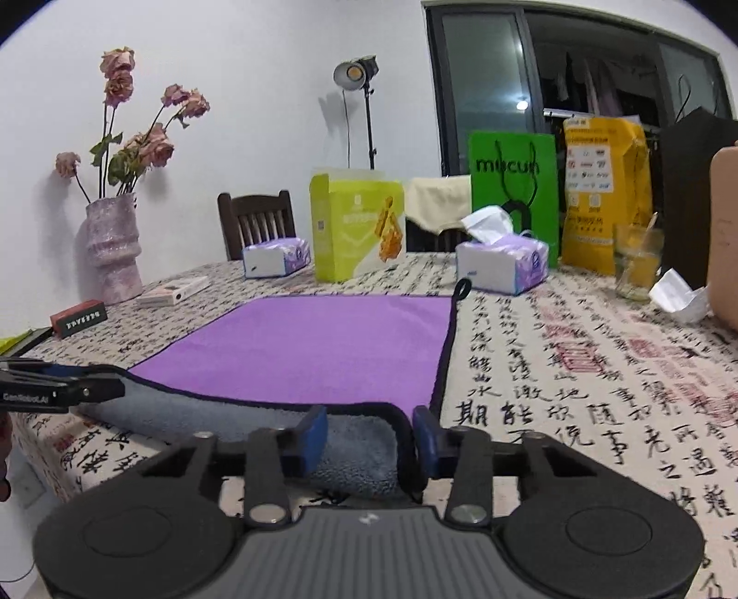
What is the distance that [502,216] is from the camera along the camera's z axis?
1.572ft

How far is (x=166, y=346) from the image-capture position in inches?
12.86

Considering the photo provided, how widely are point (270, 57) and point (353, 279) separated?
53.57 inches

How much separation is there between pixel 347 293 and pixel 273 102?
1286mm

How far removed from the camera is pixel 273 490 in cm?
6.2

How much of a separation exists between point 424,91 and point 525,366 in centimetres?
212.6

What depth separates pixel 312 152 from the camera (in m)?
1.605

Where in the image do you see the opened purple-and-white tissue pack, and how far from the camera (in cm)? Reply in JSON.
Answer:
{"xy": [503, 267], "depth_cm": 42.6}

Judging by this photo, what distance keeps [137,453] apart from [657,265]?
0.607 meters

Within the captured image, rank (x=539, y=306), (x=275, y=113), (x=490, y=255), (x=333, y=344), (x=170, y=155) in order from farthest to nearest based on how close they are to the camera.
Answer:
(x=275, y=113)
(x=170, y=155)
(x=490, y=255)
(x=539, y=306)
(x=333, y=344)

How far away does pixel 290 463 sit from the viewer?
0.086 metres

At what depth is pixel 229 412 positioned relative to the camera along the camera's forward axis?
0.575 feet

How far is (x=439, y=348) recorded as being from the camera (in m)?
0.283

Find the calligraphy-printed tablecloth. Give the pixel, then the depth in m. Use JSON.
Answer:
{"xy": [577, 392], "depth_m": 0.206}

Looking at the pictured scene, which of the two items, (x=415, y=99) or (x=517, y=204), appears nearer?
(x=517, y=204)

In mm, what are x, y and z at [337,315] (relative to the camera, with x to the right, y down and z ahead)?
(-39, -17, 384)

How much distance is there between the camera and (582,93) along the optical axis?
2.181 metres

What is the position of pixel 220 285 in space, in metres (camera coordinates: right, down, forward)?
(-0.306, -0.093, 0.644)

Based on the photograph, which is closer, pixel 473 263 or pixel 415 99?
pixel 473 263
